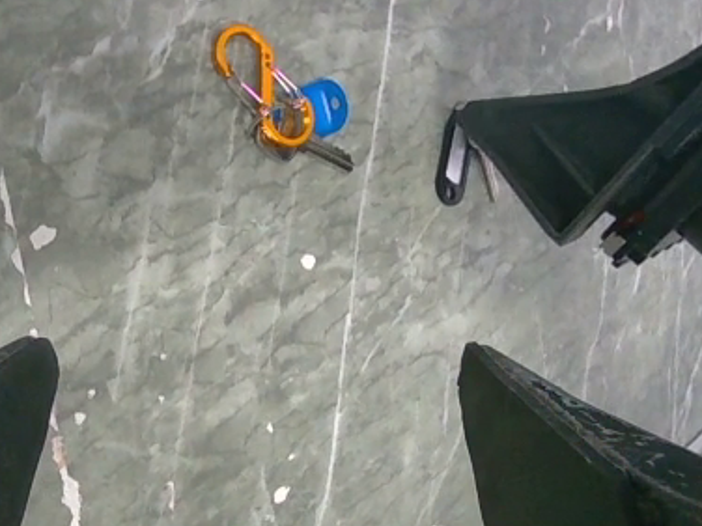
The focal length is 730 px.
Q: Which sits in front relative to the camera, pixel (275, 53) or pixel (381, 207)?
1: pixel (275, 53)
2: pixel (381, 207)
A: 1
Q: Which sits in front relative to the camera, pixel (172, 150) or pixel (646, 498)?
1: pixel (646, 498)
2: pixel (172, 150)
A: 1
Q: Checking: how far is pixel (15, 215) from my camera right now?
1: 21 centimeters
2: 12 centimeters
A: 1
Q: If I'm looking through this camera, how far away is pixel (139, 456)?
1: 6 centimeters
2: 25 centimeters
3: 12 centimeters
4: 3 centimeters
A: 2
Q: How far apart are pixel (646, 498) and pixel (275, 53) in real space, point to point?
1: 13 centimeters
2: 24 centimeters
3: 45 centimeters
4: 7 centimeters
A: 2
